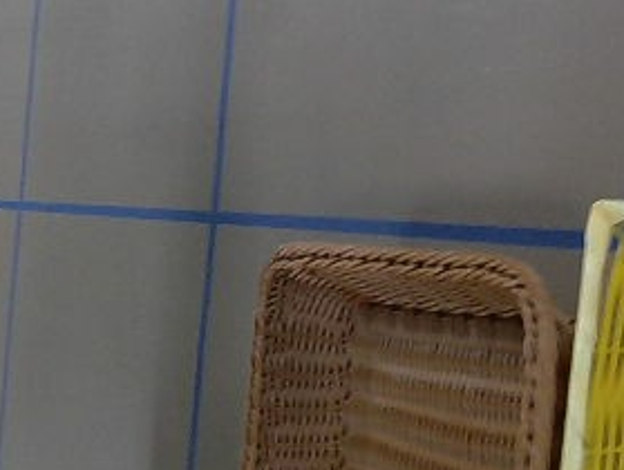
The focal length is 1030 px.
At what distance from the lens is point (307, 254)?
2.087ft

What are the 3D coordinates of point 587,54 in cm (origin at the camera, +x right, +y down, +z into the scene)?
(14.9, -9.8, 55.8)

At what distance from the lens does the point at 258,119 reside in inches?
31.68

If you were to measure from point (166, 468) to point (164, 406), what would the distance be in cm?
5.3

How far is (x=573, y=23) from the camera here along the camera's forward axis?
567 mm

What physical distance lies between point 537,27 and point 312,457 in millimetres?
307

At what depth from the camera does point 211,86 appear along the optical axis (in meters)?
0.865

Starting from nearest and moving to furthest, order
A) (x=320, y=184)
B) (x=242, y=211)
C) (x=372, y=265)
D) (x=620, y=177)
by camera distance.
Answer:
(x=620, y=177) < (x=372, y=265) < (x=320, y=184) < (x=242, y=211)

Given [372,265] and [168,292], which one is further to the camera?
[168,292]

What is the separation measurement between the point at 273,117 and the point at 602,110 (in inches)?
11.96

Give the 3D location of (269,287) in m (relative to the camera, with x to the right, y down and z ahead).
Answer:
(-0.027, 0.034, 0.661)

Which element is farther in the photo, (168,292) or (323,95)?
(168,292)

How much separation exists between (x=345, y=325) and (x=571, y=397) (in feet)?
0.846

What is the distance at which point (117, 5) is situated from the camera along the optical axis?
101.0 centimetres

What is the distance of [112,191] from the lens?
99.3 cm

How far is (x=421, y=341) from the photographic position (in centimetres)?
63.4

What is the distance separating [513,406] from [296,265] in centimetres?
16.3

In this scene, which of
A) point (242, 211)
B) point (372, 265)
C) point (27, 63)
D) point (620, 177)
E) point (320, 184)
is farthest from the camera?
point (27, 63)

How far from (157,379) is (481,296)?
42.8 centimetres

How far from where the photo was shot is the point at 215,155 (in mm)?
852

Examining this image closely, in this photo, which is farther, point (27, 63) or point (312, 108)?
point (27, 63)

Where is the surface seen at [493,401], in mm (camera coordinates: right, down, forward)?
(103, 95, 582)

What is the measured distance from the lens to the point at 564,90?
56.9 cm
